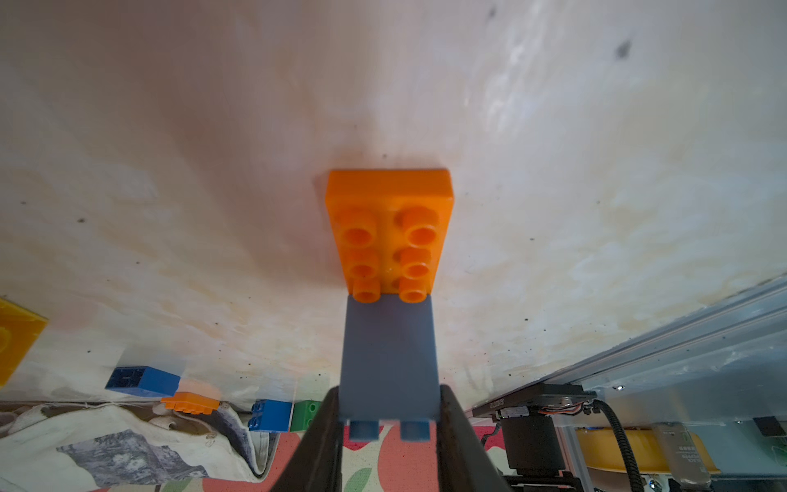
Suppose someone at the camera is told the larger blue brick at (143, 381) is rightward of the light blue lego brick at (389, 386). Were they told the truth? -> no
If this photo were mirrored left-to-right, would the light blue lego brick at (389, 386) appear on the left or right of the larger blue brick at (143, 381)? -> left
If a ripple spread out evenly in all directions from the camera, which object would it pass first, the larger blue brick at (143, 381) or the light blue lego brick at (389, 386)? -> the light blue lego brick
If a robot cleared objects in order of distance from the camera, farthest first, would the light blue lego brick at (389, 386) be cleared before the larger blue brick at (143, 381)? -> no
